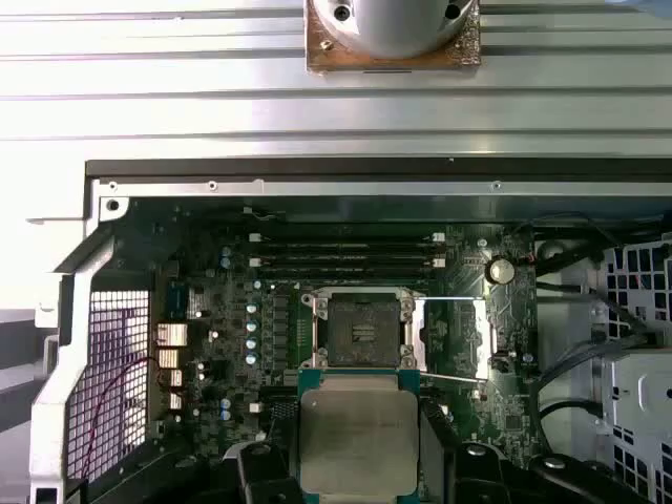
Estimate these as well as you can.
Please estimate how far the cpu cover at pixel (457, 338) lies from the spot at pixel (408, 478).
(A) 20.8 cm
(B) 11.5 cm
A
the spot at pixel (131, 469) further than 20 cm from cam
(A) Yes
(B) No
A
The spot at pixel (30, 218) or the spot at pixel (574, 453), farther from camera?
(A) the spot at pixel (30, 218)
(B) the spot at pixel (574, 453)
B
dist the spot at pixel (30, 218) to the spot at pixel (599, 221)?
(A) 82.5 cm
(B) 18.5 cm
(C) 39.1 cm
C
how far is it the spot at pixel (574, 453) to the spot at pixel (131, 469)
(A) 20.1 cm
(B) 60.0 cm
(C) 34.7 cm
C
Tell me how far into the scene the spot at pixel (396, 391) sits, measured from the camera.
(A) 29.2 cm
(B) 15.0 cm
B
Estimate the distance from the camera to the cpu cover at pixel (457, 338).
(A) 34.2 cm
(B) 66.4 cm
A
